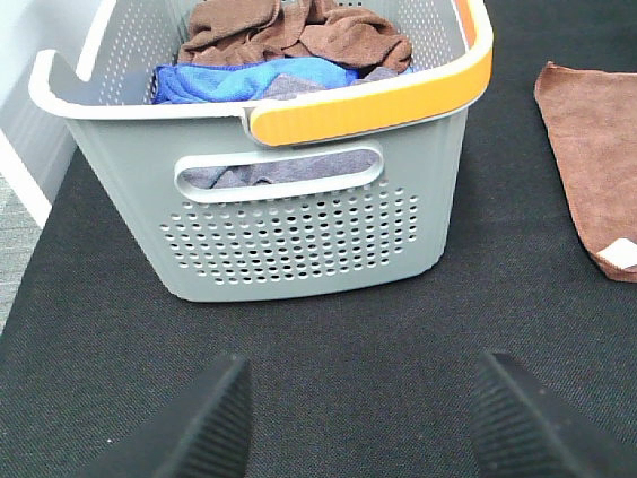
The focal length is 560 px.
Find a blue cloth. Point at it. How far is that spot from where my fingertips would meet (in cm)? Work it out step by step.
Where the fingertips would meet: pixel (358, 392), depth ~ 12.1 cm
Blue cloth: pixel (184, 84), depth ~ 48.2 cm
Forward = object depth - fingertip depth = 48.2 - 12.1 = 36.1 cm
Right of the fingertips ~ -15.0 cm
Down from the fingertips ~ -17.1 cm
Total distance = sqrt(forward**2 + right**2 + down**2) = sqrt(36.1**2 + (-15.0)**2 + (-17.1)**2) = 42.7 cm
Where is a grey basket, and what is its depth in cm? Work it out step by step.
Position in the image: (365, 228)
Edges: (30, 88), (443, 249)
Apparent size = sqrt((443 - 30)**2 + (249 - 88)**2) = 443 px
Real size ~ 28.6 cm
Distance from the camera = focal length * real size / apparent size = 560 * 28.6 / 443 = 36.2 cm
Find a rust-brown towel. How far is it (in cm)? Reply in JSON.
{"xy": [636, 138], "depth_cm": 53.1}
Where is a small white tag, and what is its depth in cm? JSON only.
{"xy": [624, 253], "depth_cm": 44.3}
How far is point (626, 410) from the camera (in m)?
0.367
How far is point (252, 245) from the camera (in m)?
0.378
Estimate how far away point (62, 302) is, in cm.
44.2
